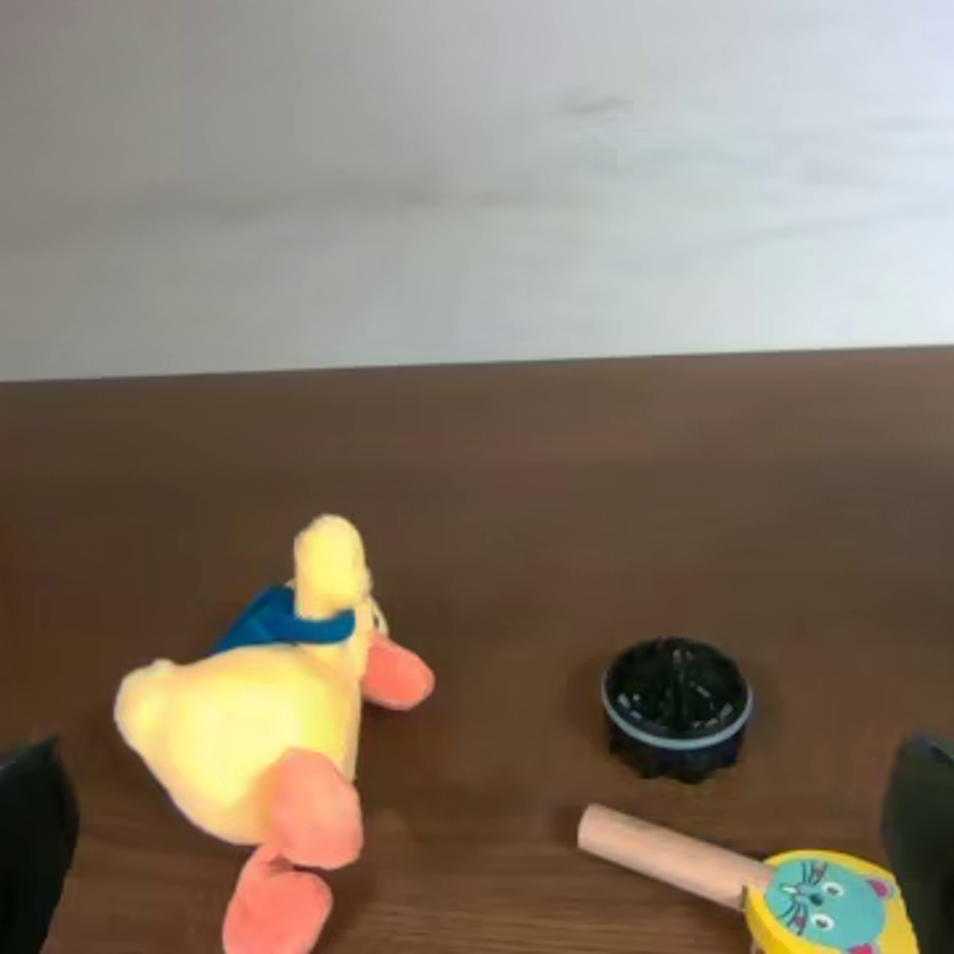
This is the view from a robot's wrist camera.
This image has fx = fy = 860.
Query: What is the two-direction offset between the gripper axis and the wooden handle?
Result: 6.0 cm right; 14.5 cm down.
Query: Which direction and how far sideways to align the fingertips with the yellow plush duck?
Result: 7.7 cm left.
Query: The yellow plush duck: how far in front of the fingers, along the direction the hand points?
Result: 13.6 cm.
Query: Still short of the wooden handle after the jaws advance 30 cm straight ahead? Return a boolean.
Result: False
